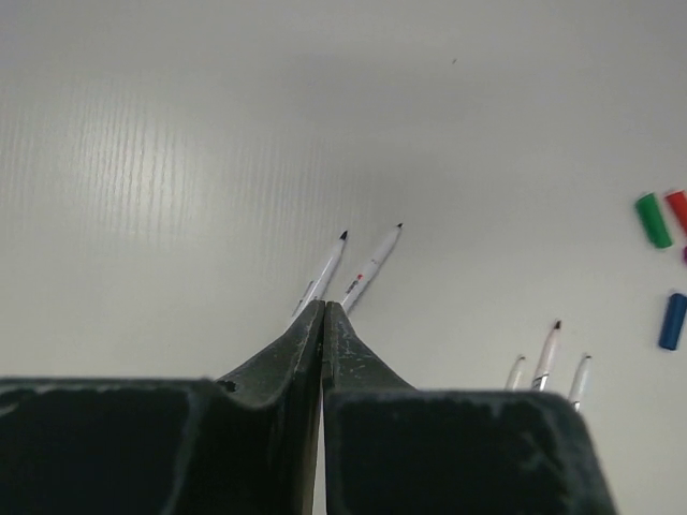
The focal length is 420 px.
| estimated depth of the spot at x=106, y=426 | 3.2 cm |
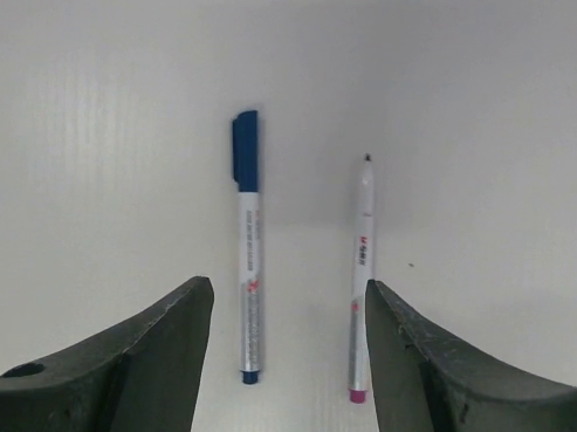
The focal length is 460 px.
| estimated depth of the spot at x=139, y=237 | 24.3 cm |
